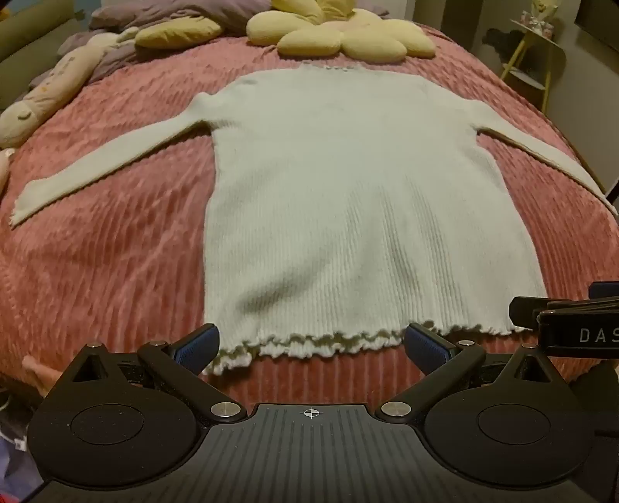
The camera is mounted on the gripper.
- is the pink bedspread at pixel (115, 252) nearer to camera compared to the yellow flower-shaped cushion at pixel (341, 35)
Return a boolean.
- true
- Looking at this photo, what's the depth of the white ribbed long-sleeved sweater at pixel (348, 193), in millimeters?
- around 300 mm
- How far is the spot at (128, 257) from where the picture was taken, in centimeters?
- around 27.2 cm
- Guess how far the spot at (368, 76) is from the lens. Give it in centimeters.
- around 49.8 cm
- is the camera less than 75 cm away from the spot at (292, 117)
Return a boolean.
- true
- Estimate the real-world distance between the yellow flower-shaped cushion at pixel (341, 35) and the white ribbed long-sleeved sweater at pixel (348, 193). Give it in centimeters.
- around 56.9 cm
